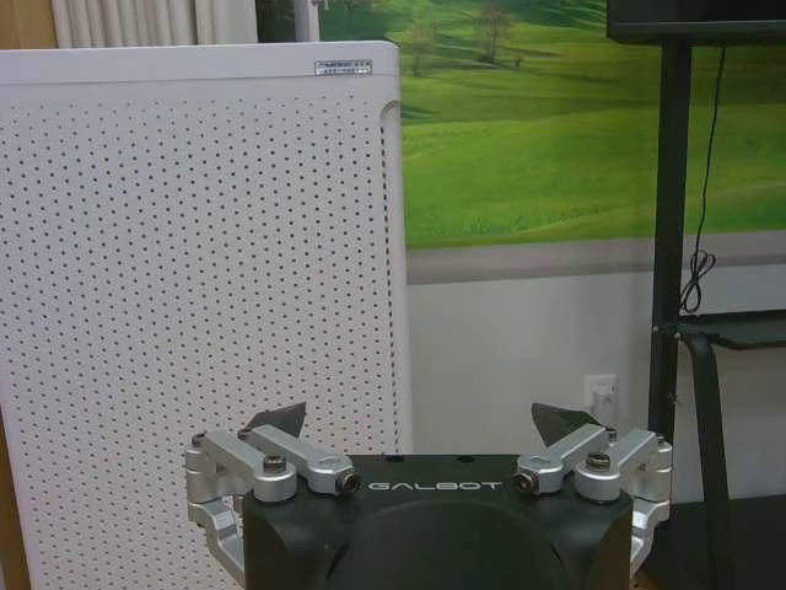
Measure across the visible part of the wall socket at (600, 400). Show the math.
Actual span ≈ 7.7 cm
Endpoints: (585, 400), (617, 400)
Apparent span = 617 − 585 = 32 px
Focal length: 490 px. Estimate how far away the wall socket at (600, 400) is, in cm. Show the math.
Distance = focal length × actual span ÷ apparent span = 490 × 7.7 ÷ 32 = 117.9 cm
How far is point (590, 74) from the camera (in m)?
1.114
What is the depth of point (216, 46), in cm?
58.4
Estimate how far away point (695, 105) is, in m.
1.134
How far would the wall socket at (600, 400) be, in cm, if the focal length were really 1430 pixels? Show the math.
Distance = focal length × actual span ÷ apparent span = 1430 × 7.7 ÷ 32 = 344.1 cm
